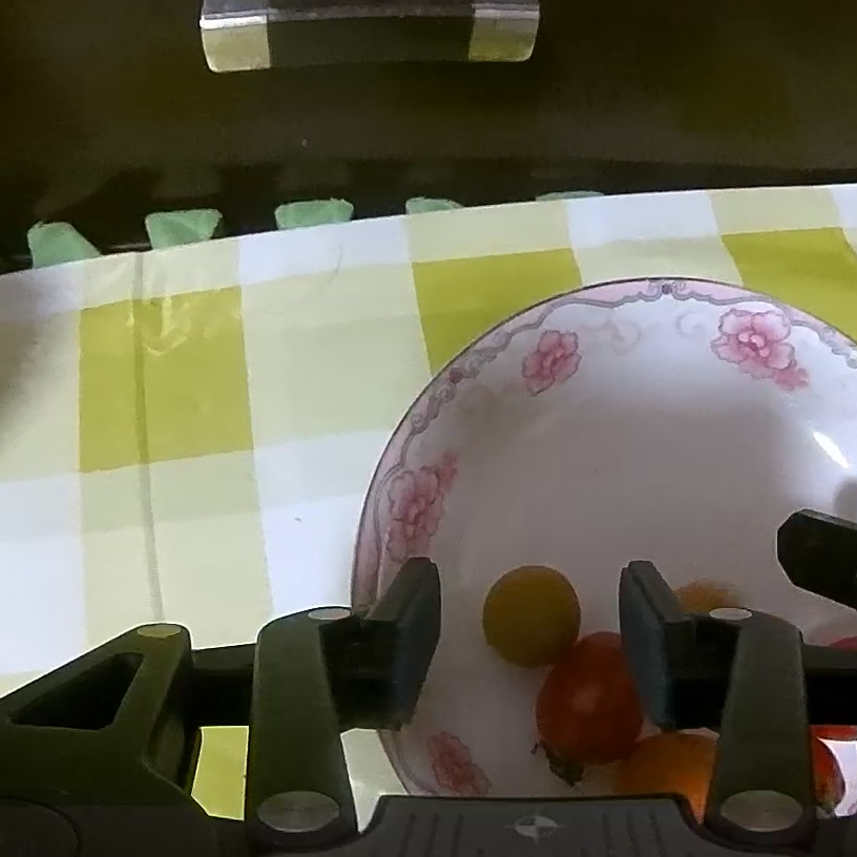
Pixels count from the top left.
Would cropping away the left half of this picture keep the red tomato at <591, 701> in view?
yes
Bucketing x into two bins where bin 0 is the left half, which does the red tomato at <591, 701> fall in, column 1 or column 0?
column 1
